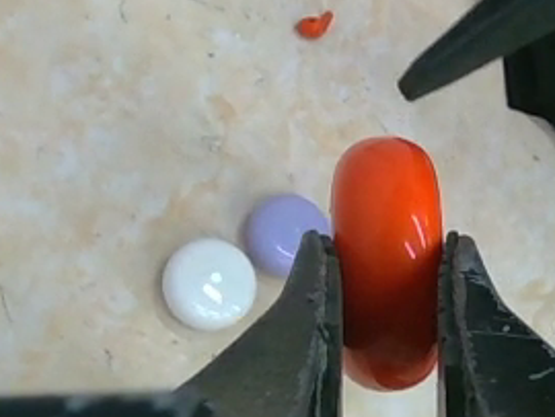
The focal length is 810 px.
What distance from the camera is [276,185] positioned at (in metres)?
0.49

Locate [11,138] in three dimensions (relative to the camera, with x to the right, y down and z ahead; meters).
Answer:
(-0.139, -0.038, 0.446)

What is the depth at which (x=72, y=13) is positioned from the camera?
48.8 cm

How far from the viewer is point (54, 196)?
17.39 inches

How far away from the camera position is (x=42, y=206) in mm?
437

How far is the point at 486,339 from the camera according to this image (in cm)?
9.5

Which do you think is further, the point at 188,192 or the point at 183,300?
the point at 188,192

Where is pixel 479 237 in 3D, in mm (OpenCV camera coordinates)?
(136, 19, 531)

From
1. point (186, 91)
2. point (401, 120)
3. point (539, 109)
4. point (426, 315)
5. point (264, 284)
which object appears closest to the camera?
point (426, 315)

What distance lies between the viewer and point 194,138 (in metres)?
0.48

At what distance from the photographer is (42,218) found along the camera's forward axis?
1.426 ft

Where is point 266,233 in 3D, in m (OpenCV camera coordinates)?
(-0.005, 0.013, 0.455)

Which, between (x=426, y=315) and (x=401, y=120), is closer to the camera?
(x=426, y=315)

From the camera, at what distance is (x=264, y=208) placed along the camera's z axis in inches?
18.26

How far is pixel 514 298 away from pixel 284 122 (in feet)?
0.62

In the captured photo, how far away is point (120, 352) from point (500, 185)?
283 millimetres

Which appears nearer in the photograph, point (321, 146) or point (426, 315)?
point (426, 315)

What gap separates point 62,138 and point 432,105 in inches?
9.89

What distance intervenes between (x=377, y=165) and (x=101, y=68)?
14.38 inches

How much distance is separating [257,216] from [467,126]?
0.629 feet

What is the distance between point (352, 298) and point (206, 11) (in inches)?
16.32

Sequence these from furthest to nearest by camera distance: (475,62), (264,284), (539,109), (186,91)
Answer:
1. (539,109)
2. (186,91)
3. (264,284)
4. (475,62)

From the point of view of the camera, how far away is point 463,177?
0.55 metres
